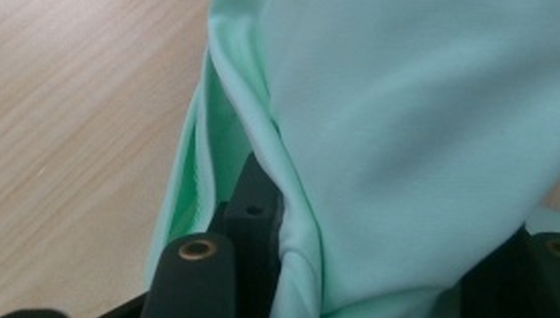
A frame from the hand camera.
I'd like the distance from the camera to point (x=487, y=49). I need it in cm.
6.3
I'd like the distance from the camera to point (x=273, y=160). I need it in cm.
9.0
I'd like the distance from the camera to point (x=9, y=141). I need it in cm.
16.1
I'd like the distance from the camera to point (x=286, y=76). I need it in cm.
8.8
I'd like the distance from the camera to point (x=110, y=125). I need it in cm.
16.1
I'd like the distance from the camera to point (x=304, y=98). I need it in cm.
8.5
